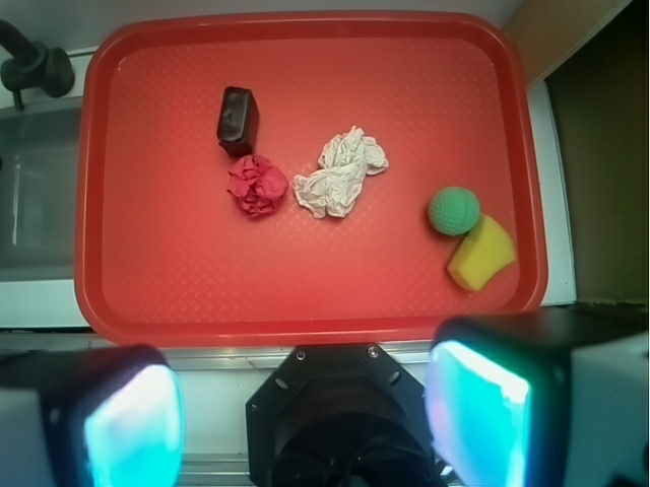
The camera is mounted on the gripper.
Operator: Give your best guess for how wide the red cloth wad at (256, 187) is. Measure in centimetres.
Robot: 5.2 centimetres
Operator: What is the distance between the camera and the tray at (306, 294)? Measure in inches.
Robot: 11.6 inches
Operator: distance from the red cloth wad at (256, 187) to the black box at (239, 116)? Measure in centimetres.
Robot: 6.0 centimetres
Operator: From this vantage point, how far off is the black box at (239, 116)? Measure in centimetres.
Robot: 27.4 centimetres
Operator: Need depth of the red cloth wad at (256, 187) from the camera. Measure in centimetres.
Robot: 28.3 centimetres
